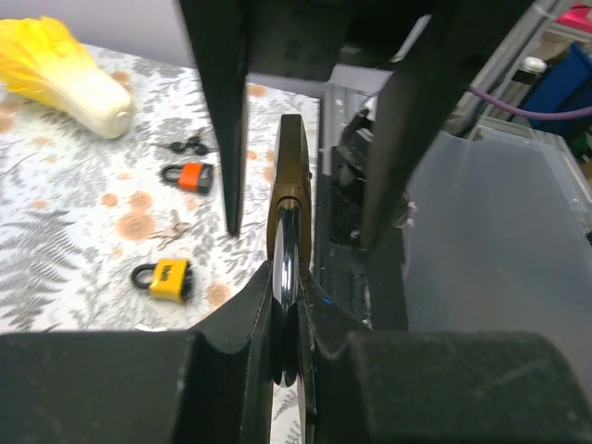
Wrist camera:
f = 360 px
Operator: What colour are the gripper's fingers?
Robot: Black
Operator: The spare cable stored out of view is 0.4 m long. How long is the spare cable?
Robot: The spare cable is 0.4 m long.
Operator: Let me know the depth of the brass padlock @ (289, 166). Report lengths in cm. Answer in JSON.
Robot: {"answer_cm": 12.9}
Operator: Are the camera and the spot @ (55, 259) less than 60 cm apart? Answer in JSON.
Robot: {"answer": true}
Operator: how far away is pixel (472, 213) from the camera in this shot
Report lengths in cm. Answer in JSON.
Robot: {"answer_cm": 62.5}
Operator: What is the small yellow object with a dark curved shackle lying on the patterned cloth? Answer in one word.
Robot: Padlock
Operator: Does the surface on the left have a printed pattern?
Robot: Yes, it does.
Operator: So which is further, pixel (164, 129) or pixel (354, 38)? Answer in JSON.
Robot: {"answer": "pixel (164, 129)"}
